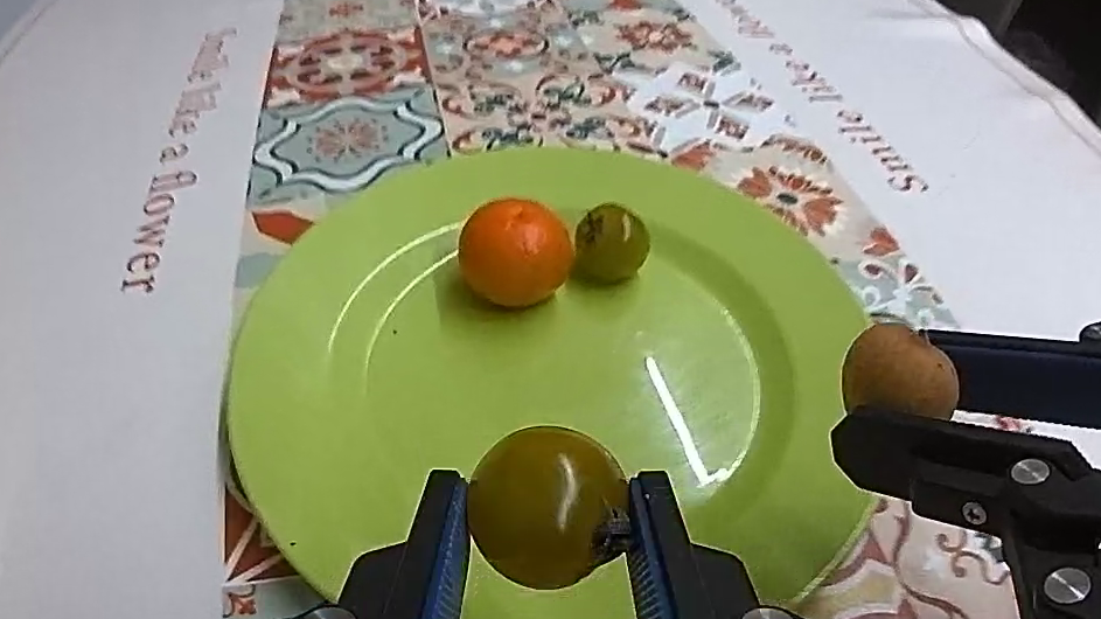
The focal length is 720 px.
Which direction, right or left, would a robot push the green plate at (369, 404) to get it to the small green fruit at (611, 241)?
right
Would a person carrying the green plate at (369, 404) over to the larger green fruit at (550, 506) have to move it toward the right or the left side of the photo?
right
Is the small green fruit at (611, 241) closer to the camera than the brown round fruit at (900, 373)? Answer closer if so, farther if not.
farther
